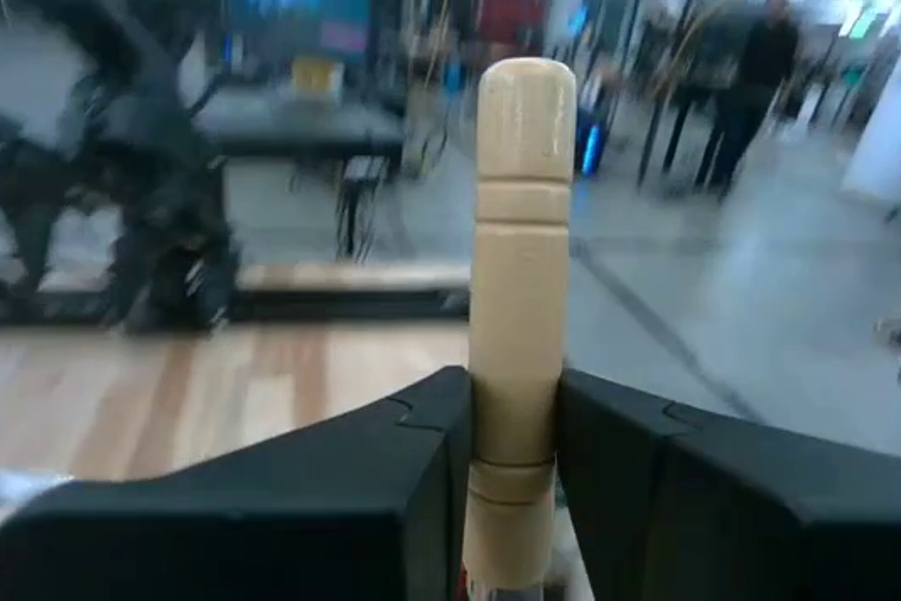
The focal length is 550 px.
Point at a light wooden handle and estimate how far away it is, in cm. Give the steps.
Position in the image: (525, 129)
Edges: (471, 322), (562, 325)
Span in the image = sqrt((562 - 471)^2 + (325 - 322)^2) = 91 px
True span ≈ 1.6 cm
Distance from the camera = focal length * true span / span in the image = 550 * 1.6 / 91 = 9.7 cm
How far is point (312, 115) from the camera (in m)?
1.09
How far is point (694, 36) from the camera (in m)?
4.65
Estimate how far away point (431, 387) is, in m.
0.08
